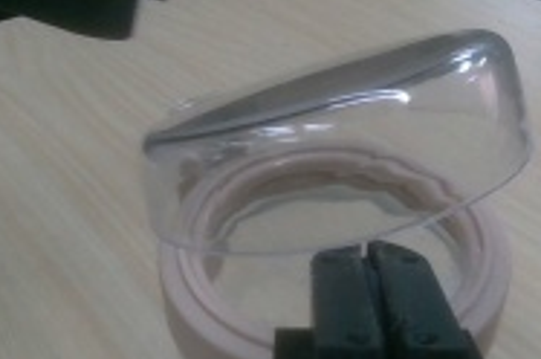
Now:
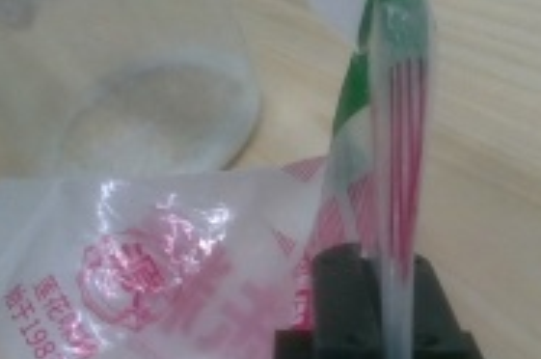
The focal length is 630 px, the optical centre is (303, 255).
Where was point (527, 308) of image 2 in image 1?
out of view
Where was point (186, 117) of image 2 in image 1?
out of view
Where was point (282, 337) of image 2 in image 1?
on the gripper
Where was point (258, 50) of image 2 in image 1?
out of view
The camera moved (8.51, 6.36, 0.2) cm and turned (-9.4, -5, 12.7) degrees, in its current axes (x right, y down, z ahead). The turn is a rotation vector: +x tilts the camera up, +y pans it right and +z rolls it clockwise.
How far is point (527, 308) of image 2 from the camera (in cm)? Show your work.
In image 1: out of view, so can't triangulate
Depth ≈ 14.6 cm
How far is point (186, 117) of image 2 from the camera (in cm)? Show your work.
In image 1: out of view, so can't triangulate
Depth ≈ 16.8 cm
